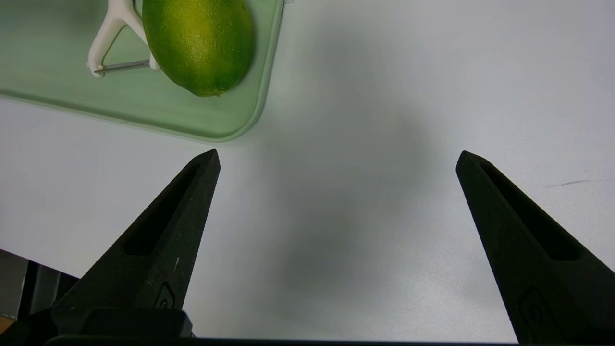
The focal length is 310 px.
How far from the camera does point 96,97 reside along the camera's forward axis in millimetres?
264

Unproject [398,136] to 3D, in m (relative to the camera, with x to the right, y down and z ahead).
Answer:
(0.059, -0.026, 0.207)

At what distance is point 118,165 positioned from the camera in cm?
26.1

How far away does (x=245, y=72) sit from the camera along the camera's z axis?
0.706ft

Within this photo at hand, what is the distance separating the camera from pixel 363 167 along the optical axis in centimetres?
21.3

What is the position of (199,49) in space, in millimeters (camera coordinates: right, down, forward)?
(-64, -73, 179)

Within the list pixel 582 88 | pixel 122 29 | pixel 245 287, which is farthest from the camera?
pixel 122 29

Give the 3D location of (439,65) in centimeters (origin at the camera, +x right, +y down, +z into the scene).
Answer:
(8.4, -7.1, 20.1)

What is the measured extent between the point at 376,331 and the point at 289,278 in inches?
2.73

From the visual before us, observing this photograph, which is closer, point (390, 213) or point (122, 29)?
point (390, 213)

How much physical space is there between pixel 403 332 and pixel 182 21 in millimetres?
236

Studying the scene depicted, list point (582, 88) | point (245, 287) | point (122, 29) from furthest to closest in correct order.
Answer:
point (122, 29) → point (245, 287) → point (582, 88)

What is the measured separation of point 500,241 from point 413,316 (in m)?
0.142

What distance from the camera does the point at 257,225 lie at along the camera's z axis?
232 mm

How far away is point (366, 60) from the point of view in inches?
8.34

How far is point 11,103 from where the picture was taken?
0.289 metres

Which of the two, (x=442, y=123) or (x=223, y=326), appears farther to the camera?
(x=223, y=326)

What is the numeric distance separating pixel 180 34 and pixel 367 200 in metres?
0.153

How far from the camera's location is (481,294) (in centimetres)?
19.5

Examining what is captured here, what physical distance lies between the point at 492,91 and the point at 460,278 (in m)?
0.120

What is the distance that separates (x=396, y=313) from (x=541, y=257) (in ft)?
0.515

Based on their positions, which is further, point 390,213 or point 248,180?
point 248,180

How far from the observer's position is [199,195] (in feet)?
0.323
